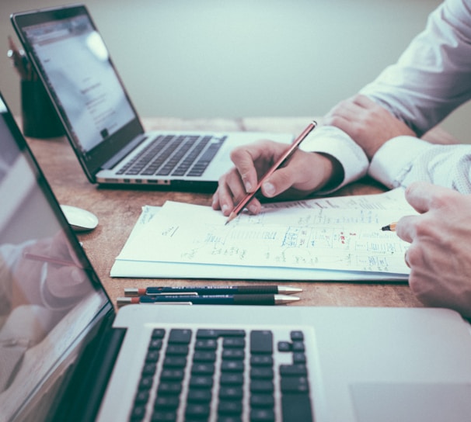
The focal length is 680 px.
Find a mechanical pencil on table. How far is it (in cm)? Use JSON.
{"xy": [212, 299], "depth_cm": 52.7}
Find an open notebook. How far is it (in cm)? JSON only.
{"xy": [272, 240], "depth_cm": 60.7}
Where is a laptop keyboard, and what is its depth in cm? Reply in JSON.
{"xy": [224, 376], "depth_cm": 44.7}
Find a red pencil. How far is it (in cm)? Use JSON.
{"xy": [272, 170], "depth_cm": 68.0}
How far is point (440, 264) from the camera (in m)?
0.533
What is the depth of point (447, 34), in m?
0.856
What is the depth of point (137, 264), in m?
0.581
